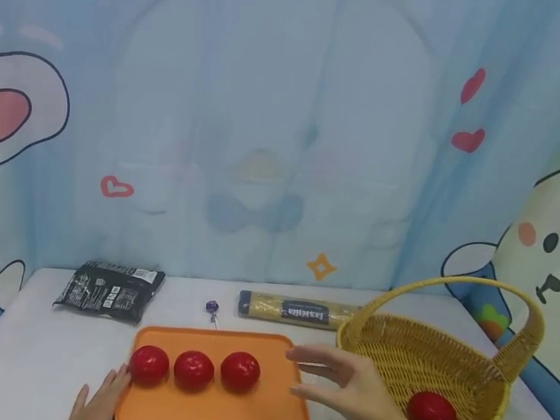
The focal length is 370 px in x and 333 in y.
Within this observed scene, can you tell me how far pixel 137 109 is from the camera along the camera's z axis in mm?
639

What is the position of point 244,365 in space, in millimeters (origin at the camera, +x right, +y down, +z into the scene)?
(-60, 288, 614)

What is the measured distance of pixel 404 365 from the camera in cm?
74.3

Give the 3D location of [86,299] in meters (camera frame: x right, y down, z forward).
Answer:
(-0.396, 0.206, 0.702)

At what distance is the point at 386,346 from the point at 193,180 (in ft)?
1.706

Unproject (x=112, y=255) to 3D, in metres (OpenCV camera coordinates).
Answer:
(-0.384, 0.117, 0.798)

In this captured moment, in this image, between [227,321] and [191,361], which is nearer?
[191,361]

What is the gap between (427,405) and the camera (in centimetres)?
61.2

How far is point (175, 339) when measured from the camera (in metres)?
0.664

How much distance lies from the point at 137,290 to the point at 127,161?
11.95 inches

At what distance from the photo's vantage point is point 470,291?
1000 mm

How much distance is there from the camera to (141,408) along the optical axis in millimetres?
550

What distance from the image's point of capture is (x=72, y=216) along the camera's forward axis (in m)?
0.739

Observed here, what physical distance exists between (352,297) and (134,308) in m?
0.491

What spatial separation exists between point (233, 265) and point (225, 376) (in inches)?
12.24

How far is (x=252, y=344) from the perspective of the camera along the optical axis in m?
0.690

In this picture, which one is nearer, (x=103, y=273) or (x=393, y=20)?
(x=393, y=20)

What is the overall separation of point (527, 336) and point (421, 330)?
0.563ft

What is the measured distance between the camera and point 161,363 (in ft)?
1.976

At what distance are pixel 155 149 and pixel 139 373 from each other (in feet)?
1.472
